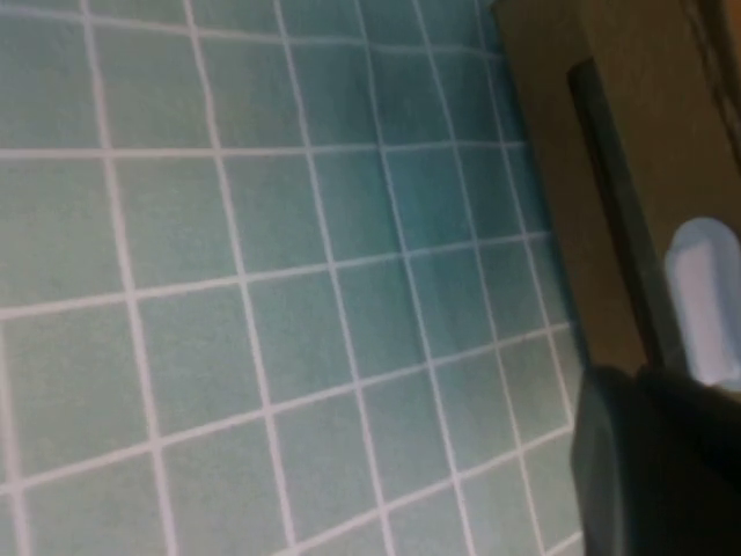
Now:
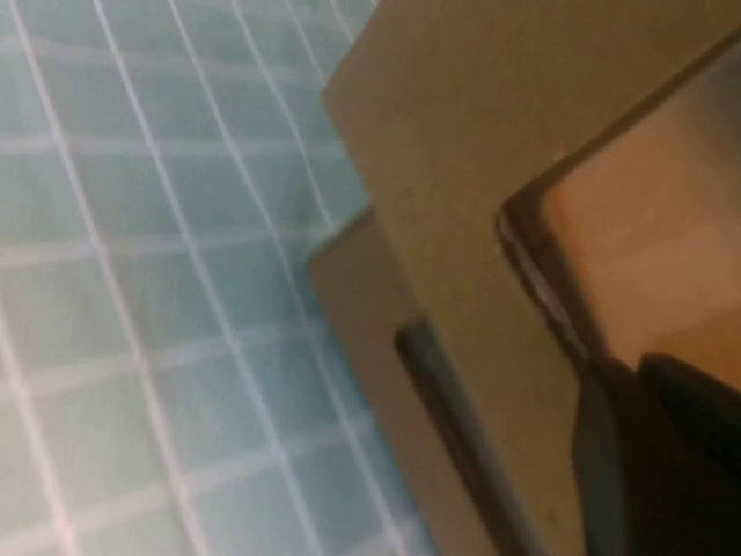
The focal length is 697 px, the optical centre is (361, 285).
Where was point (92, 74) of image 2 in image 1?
out of view
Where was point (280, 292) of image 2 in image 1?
[466, 21]
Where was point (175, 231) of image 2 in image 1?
out of view
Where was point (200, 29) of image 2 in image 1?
out of view
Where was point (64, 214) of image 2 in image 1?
out of view
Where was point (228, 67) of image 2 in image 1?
out of view
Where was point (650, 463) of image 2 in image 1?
on the gripper
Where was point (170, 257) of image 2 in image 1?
out of view
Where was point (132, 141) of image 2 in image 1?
out of view
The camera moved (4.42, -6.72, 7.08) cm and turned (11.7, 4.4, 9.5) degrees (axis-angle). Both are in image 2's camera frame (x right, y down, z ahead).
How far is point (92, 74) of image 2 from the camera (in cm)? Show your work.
Match in image 1: out of view, so can't triangulate
Depth: about 30.1 cm
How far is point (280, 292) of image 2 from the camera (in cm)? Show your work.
Match in image 1: (466, 21)
Lens distortion: small
With the camera's turn undone = (466, 21) rotated by (-11.7, -4.4, -9.5) degrees = (377, 166)
Parallax in y = 166 - 292 = -126 px
Pixels from centre = 166 - 285 = -119 px
Depth = (focal length * move down - pixels from centre * move ahead) / parallax = (697 * (-6.72) - (-119) * 7.08) / (-126) = (-4683.84 - (-842.52)) / (-126) = -3841.32 / (-126) = 30.5 cm
